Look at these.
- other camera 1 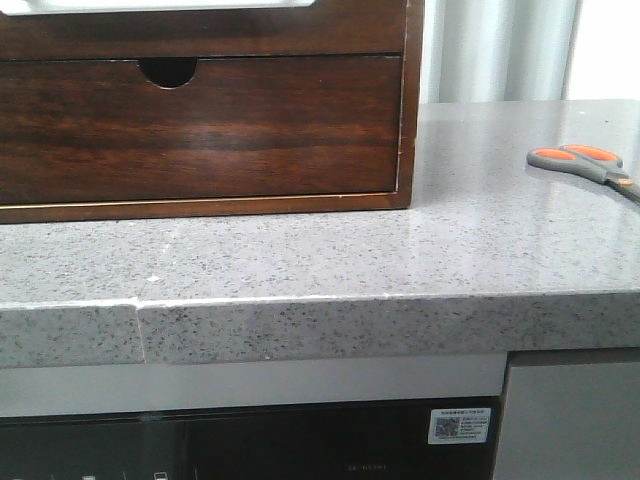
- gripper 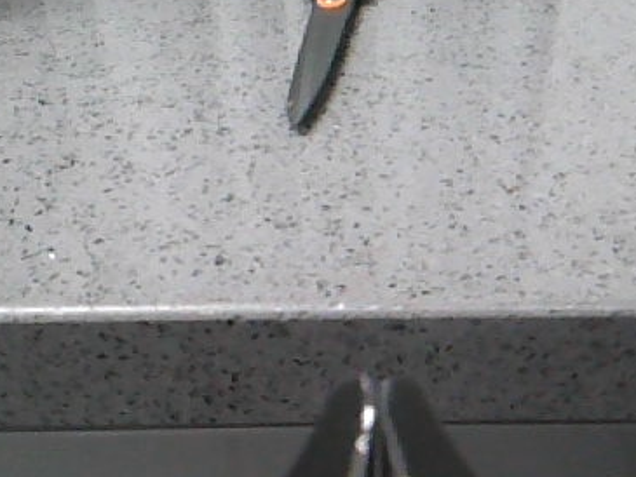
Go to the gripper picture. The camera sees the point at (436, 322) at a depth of 19.7 centimetres.
